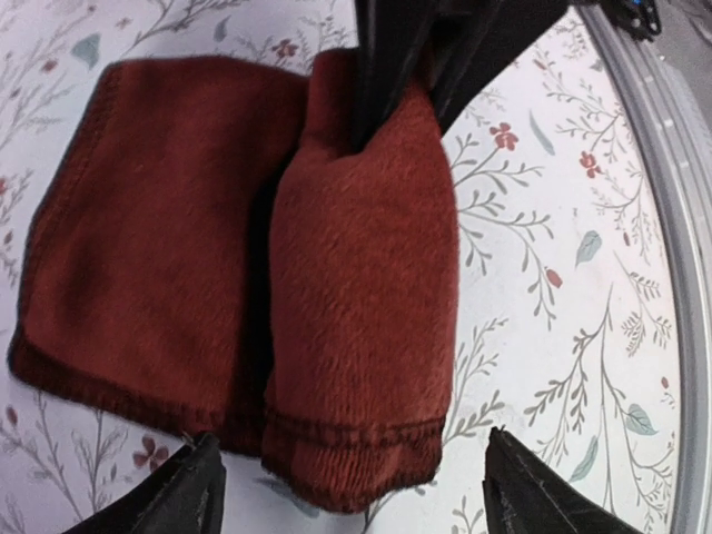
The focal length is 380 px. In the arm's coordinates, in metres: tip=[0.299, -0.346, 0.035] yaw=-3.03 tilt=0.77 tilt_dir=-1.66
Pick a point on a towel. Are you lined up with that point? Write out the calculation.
Towel: at (364, 230)
Going straight down, the gripper lands at: (354, 453)
Error right in the picture ≈ -0.001 m
Error up in the picture ≈ 0.054 m
Picture right, in the arm's axes = (cos(yaw), sin(yaw)) = (cos(-3.03), sin(-3.03)) = (-0.994, -0.111)
Picture up, in the arm's axes = (-sin(yaw), cos(yaw)) = (0.111, -0.994)
Move = error right · picture right + error up · picture up = -0.001 · (-0.994, -0.111) + 0.054 · (0.111, -0.994) = (0.007, -0.054) m
Goal = tip + move = (0.299, -0.346) + (0.007, -0.054) = (0.306, -0.400) m
Distance to move = √(0.007² + (-0.054)²) = 0.054 m
Lined up (within 0.02 m)? 0.054 ≥ 0.02, so no
